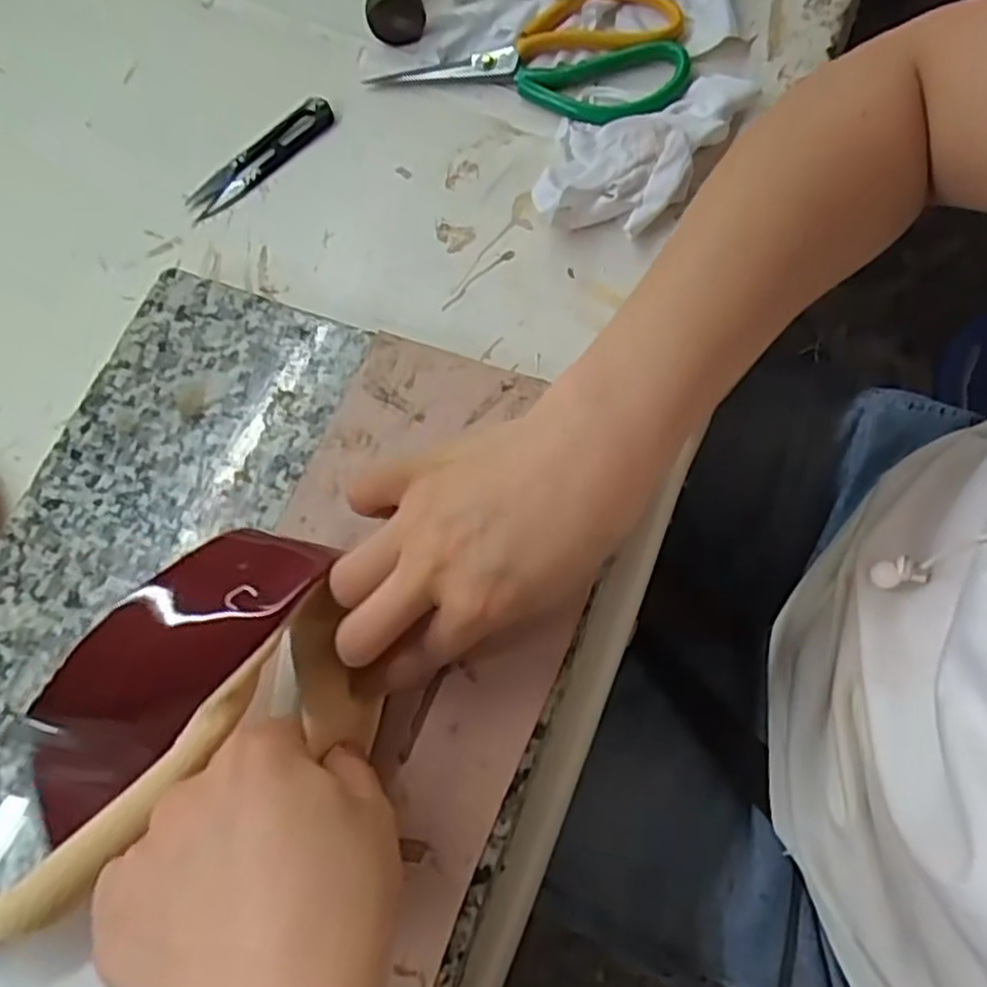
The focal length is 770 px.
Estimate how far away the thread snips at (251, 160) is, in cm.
45.4
